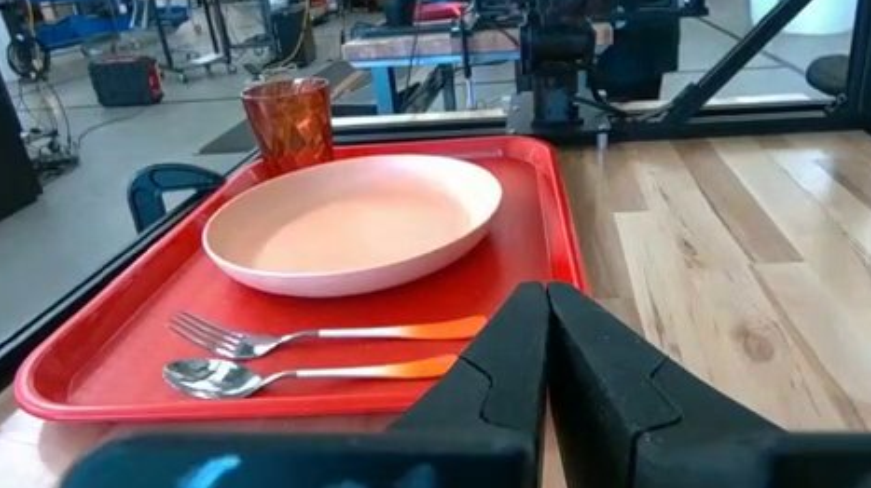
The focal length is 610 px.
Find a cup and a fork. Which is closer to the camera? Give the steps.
Cup: pixel (288, 120), depth ≈ 61.4 cm
Fork: pixel (312, 334), depth ≈ 40.5 cm
Compare the depths: 40.5 < 61.4
Closer to the camera: fork
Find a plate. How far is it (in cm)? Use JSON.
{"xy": [355, 216], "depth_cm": 57.9}
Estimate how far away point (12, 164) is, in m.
3.095
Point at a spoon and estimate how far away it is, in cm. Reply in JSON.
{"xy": [288, 369], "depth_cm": 37.8}
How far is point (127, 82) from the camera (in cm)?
466.6
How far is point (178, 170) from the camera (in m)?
0.633
